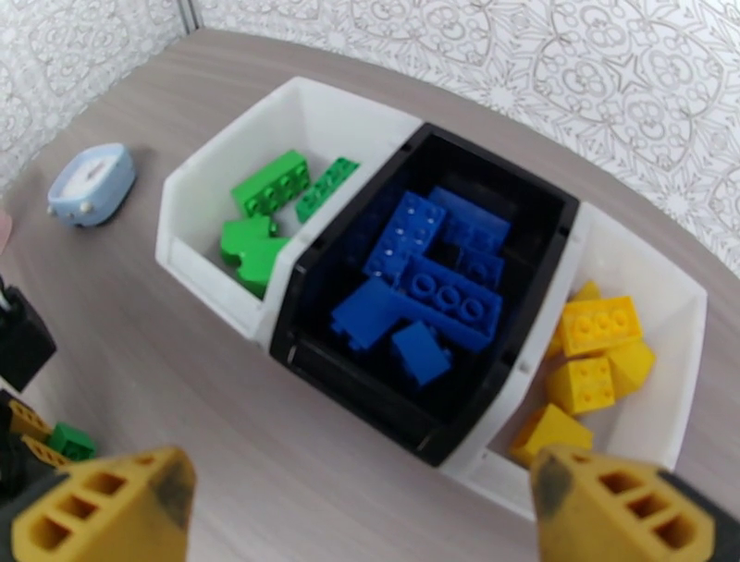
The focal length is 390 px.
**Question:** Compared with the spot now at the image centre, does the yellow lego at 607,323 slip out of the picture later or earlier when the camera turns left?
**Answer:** earlier

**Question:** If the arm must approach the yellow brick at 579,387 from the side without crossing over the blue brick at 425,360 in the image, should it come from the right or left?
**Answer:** right

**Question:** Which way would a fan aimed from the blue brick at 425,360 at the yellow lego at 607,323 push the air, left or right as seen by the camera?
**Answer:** right

